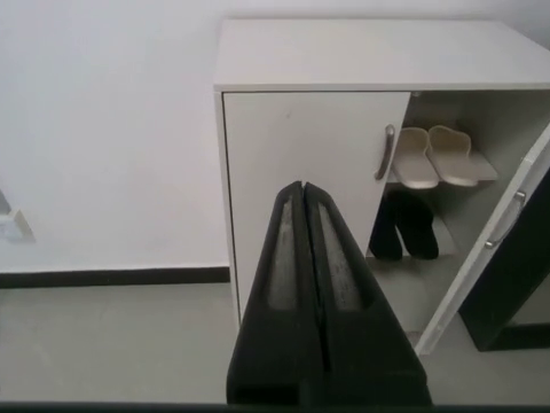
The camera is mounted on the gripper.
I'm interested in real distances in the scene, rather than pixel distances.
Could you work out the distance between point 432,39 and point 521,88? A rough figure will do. The distance separating point 432,39 and point 521,88 is roughly 0.20 m.
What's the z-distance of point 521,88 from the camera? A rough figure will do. The estimated depth of point 521,88 from the camera is 0.57 m.
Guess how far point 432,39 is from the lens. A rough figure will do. Point 432,39 lies at roughly 0.70 m from the camera.
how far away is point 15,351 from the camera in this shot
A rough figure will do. The distance from the camera to point 15,351 is 1.13 m.
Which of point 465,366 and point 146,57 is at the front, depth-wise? Between point 465,366 and point 146,57, the one that comes first in depth is point 146,57.
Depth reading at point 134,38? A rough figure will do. The camera is separated from point 134,38 by 0.79 m.
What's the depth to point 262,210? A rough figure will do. The depth of point 262,210 is 0.69 m.
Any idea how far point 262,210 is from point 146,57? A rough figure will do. The direct distance between point 262,210 and point 146,57 works out to 0.44 m.
